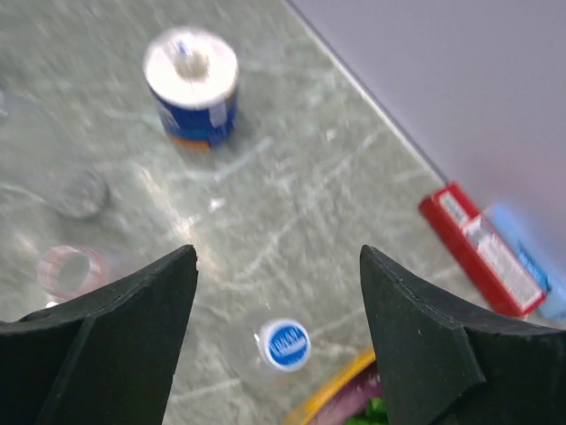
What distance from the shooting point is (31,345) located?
5.7 centimetres

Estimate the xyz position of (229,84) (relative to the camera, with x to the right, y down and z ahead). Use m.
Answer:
(-0.061, -0.145, 0.398)

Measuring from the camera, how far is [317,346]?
421 mm

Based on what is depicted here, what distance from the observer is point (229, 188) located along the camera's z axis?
1.538ft

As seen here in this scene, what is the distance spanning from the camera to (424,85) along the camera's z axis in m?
0.462

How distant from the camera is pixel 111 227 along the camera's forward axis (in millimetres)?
432

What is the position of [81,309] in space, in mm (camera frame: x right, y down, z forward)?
(-47, 23, 83)

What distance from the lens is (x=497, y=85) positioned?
1.236ft

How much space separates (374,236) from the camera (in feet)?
1.560

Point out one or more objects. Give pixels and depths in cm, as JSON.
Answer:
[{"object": "blue cap", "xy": [284, 345], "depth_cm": 21.9}]

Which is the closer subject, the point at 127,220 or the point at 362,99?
the point at 127,220

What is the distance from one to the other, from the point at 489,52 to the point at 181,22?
0.434 m

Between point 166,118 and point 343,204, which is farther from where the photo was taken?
point 343,204

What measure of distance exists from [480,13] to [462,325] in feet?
1.302

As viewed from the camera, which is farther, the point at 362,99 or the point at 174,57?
the point at 362,99

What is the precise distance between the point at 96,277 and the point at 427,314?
19.4cm

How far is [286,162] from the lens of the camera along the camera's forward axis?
0.492 metres

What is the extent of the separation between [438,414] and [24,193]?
50.3 cm
